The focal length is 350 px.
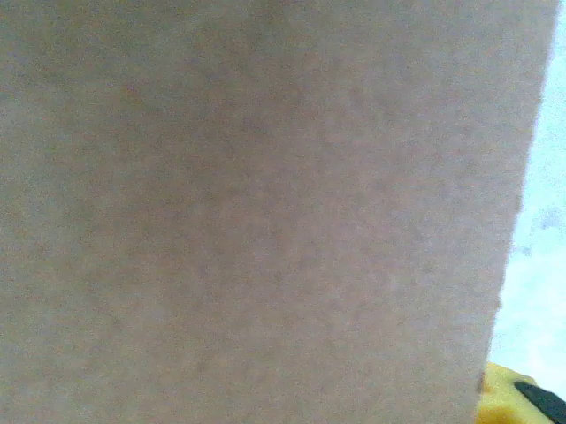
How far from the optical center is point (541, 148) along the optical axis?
0.608ft

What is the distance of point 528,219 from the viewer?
0.197 metres

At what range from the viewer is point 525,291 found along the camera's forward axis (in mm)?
210

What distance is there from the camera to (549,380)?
22.7cm

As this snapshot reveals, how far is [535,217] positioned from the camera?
0.196 meters

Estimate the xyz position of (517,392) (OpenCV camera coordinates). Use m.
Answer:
(0.041, 0.031, 0.060)

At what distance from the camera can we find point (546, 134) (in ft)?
0.601

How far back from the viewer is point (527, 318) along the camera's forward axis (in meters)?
0.215

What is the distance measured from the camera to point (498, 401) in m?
0.058

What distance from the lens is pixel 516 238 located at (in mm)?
200
